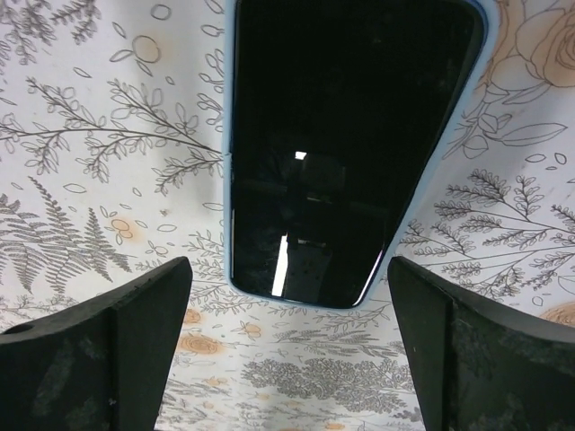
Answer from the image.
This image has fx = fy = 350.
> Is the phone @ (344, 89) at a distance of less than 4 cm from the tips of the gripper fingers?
Nope
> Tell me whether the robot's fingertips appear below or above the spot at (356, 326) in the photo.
Above
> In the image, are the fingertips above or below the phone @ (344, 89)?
Below
